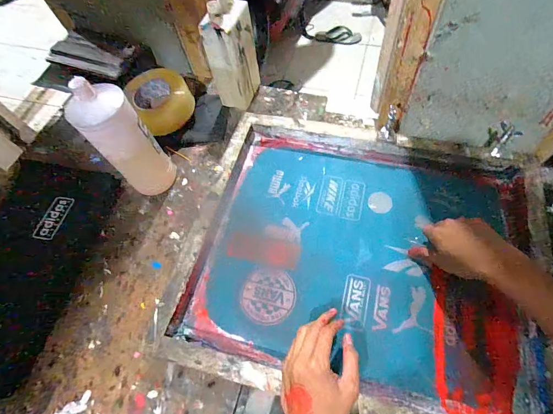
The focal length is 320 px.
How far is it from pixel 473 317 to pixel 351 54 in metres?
1.436

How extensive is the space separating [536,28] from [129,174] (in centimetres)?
69.4

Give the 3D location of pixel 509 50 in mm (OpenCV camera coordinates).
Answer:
(393, -264, 497)

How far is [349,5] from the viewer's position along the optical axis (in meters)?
1.935

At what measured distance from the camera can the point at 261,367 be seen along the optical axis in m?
0.429

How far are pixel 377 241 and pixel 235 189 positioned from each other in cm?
27.0

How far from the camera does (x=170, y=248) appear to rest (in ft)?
1.853

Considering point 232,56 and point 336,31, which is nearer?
point 232,56

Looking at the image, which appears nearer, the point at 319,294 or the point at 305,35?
the point at 319,294

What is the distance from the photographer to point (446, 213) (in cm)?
52.0

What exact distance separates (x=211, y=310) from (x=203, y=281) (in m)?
0.047

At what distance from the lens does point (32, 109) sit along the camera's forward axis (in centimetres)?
160.0

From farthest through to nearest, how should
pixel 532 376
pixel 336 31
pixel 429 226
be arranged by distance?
pixel 336 31 → pixel 429 226 → pixel 532 376

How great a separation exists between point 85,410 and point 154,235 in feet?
0.854

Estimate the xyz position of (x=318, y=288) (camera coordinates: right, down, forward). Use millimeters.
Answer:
(68, 128, 504)

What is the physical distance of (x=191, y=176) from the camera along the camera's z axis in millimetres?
626

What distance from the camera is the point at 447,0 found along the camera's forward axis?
1.512 feet

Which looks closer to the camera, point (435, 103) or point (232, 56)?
point (232, 56)

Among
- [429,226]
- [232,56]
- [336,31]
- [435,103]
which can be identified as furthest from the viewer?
[336,31]

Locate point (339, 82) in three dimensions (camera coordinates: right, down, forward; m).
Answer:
(0.317, -0.621, 1.531)

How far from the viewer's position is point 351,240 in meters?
0.533

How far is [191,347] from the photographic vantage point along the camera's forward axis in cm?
45.0

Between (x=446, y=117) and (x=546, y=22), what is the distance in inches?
8.92
